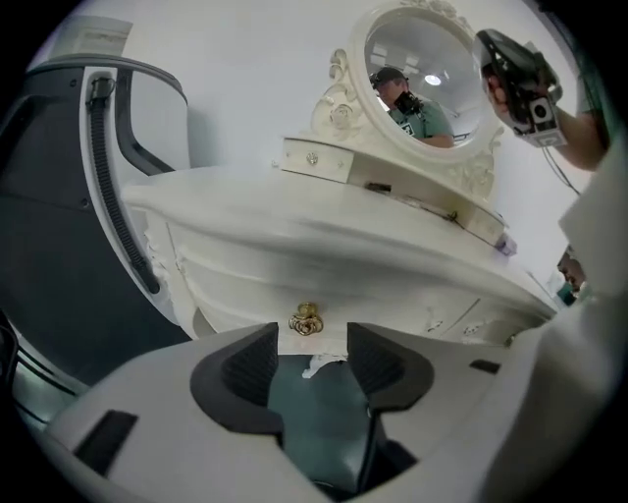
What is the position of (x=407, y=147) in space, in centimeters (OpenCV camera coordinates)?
(27.6, -30.7, 33.8)

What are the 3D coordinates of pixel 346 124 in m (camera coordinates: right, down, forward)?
(0.095, -0.364, 0.338)

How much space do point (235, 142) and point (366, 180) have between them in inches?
18.53

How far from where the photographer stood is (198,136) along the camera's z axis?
42.4cm

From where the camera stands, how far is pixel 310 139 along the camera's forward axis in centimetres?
28.7

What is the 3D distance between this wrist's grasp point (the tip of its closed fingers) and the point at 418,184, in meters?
0.439

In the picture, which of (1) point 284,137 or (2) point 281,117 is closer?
(1) point 284,137

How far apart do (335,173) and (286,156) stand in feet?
0.415

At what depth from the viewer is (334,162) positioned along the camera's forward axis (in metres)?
0.311

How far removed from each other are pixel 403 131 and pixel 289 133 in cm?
34.3

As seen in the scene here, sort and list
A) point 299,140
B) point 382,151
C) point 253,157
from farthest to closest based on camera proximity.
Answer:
point 253,157 → point 382,151 → point 299,140

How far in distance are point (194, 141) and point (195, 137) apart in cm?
2.2

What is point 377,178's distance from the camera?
35.9cm

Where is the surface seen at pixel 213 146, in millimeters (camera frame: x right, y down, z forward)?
(-393, -416, 444)

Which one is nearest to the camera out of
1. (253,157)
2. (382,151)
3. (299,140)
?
(299,140)

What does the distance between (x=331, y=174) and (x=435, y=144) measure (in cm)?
37.4

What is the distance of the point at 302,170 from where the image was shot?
1.076 feet

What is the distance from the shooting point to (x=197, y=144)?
44.4 centimetres

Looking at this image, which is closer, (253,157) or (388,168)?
(388,168)

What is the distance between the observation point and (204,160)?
47.7 centimetres

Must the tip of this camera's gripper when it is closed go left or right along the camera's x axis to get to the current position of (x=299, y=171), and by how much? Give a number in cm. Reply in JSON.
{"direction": "left", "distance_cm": 4.1}

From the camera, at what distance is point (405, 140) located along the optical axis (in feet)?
1.084

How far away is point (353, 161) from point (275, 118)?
30.4 centimetres

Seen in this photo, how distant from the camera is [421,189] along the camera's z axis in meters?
0.350

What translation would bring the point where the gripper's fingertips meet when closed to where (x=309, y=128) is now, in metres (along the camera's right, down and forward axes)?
(-0.019, -0.419, 0.251)
